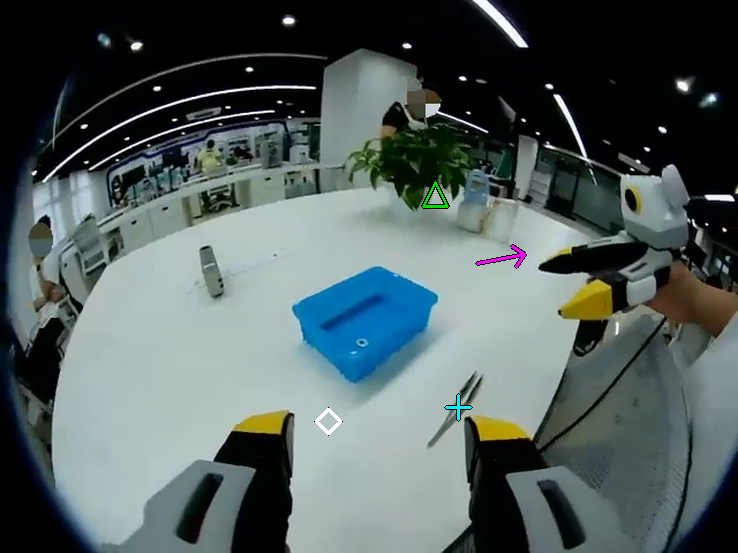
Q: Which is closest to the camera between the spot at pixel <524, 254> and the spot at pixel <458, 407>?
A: The spot at pixel <458, 407>.
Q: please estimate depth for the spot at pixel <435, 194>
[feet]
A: Roughly 4.0 feet.
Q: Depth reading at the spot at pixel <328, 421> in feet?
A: Roughly 0.8 feet.
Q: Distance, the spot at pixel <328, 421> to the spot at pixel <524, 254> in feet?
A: Roughly 2.3 feet.
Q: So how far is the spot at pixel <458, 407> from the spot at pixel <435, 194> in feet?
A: Roughly 4.0 feet.
